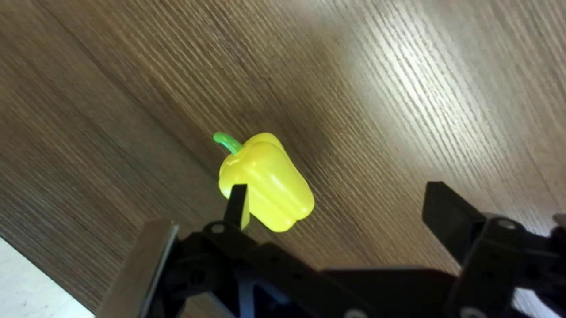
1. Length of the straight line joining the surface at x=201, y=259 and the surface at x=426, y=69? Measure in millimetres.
About 177 millimetres, straight-line.
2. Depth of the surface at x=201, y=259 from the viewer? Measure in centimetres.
Maybe 11.1 centimetres.
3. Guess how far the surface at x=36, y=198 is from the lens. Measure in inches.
9.1 inches from the camera.
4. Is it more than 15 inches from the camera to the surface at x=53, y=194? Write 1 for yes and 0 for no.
0
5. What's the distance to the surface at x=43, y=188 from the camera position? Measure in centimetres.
Around 22.8 centimetres.
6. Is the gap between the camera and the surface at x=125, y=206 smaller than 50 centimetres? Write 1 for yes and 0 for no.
1
